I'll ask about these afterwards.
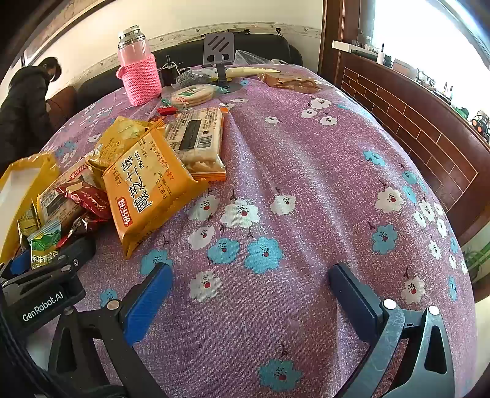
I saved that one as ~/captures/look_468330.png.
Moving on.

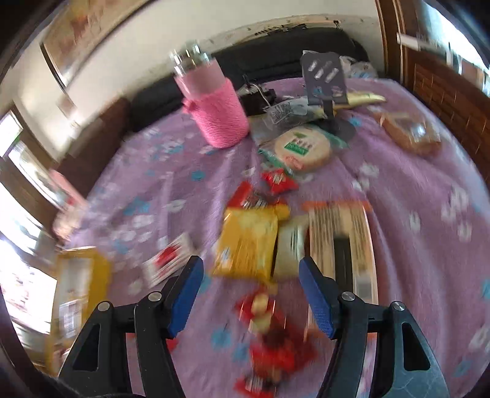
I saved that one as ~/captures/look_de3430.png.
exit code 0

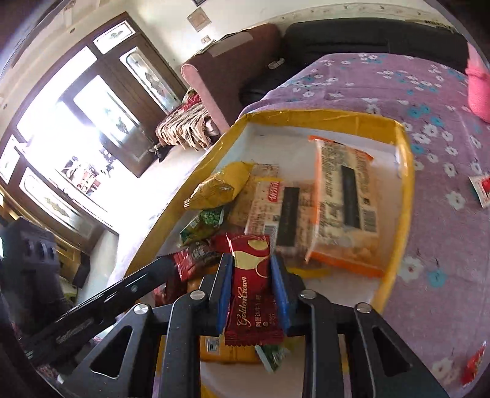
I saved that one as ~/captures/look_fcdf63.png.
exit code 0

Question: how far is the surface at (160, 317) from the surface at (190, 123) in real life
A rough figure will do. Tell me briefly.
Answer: Looks like 1807 millimeters.

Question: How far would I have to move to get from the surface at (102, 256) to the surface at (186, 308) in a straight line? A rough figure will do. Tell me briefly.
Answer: Straight line: 2824 millimeters.

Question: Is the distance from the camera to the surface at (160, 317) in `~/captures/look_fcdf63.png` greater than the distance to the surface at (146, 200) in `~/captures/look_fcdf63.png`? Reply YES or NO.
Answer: NO.

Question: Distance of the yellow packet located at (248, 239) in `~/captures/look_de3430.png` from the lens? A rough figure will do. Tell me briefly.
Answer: 164 millimeters.

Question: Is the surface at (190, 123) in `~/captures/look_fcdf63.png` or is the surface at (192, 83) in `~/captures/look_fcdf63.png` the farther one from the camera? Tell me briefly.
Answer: The surface at (190, 123) in `~/captures/look_fcdf63.png` is the farther one.

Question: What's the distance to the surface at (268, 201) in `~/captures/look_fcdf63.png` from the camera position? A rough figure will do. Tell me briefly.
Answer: Approximately 170 millimeters.

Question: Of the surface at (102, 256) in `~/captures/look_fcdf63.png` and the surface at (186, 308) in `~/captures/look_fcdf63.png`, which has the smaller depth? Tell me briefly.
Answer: The nearer one is the surface at (186, 308) in `~/captures/look_fcdf63.png`.

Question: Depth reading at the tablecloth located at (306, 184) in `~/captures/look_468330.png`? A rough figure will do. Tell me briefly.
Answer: Its depth is about 144 millimeters.

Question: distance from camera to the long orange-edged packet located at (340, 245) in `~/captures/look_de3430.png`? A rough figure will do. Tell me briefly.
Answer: 142 millimeters.

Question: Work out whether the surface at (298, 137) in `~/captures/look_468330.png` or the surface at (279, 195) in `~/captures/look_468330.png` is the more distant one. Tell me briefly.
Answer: My answer is the surface at (298, 137) in `~/captures/look_468330.png`.

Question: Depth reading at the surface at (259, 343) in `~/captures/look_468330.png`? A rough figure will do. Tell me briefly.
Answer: Maybe 82 millimeters.

